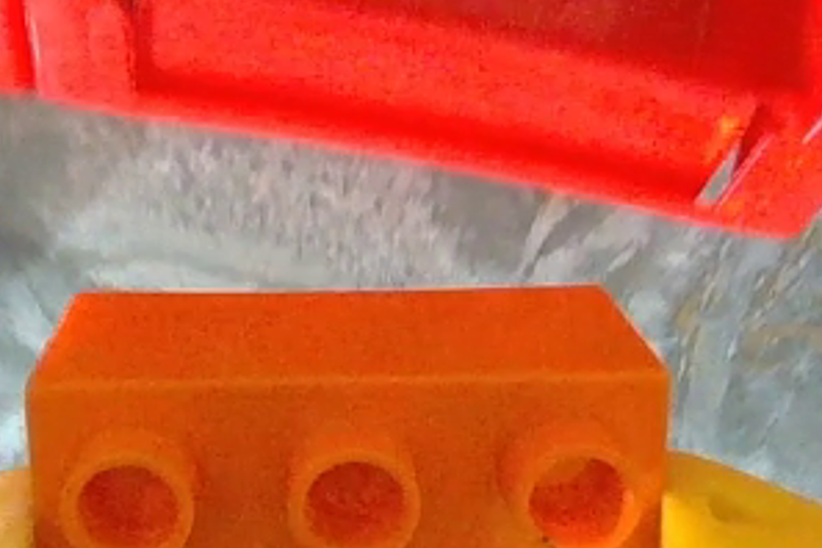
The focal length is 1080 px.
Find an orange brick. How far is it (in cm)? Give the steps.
Position in the image: (352, 518)
Edge pixels: (38, 528), (658, 520)
Apparent size = √((658 - 38)² + (528 - 520)²) = 620 px
True size ≈ 4.6 cm
Depth = focal length · true size / apparent size = 1080 · 4.6 / 620 = 8.0 cm
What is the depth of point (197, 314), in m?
0.092
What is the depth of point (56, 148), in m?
0.199
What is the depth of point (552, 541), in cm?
8.0
